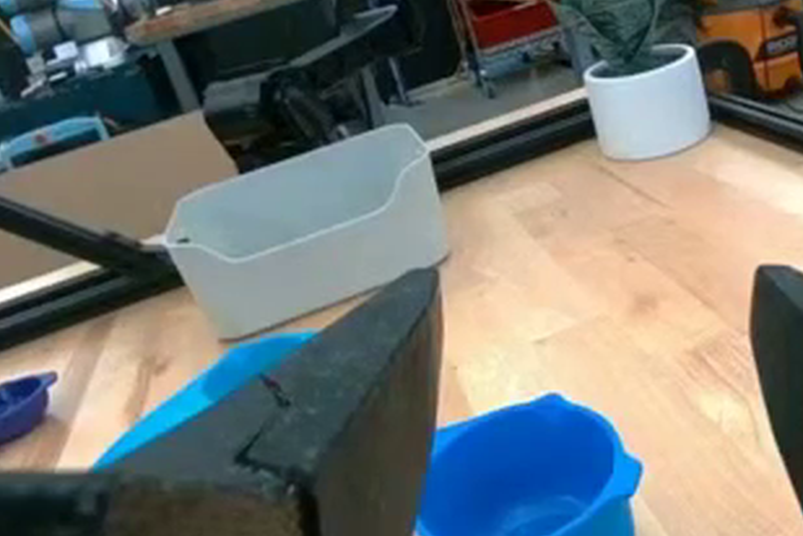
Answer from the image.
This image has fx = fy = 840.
the basket near (x=292, y=206) measured width: 18 centimetres
the basket near (x=292, y=206) camera distance: 67 centimetres
